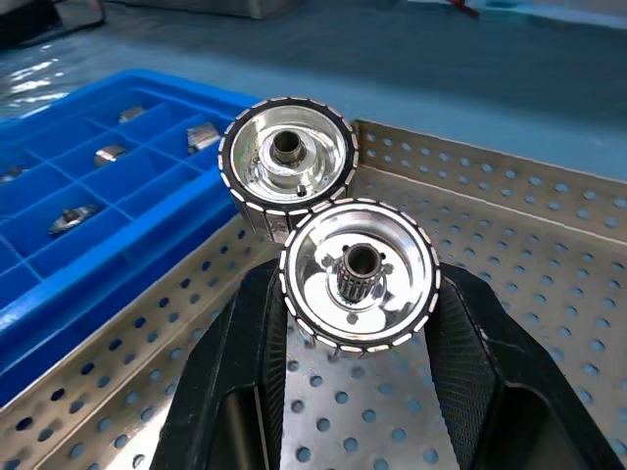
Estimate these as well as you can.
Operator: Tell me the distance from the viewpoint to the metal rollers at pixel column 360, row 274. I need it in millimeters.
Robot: From where the picture was taken, the metal rollers at pixel column 360, row 274 is about 76 mm away.
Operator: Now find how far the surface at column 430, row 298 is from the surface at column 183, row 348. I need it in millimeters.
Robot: The surface at column 183, row 348 and the surface at column 430, row 298 are 168 mm apart.
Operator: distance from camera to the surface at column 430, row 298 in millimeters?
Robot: The estimated depth of the surface at column 430, row 298 from the camera is 80 mm.
